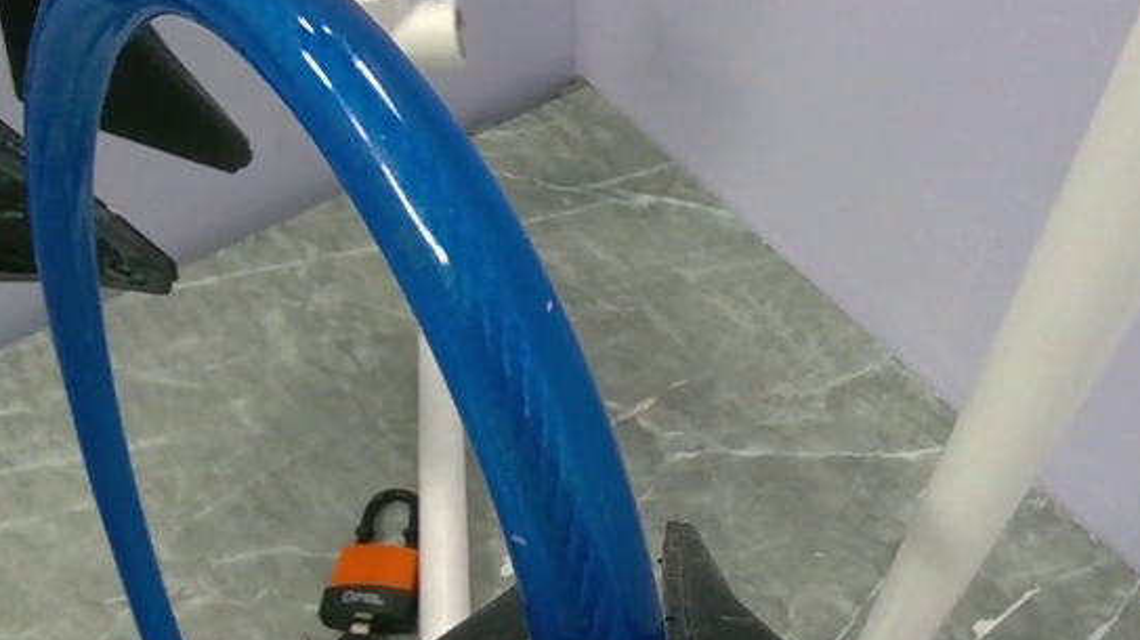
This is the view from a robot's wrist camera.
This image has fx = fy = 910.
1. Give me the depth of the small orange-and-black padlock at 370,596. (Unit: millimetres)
Depth: 458 millimetres.
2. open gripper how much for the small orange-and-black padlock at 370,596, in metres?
Just about 0.041 metres.
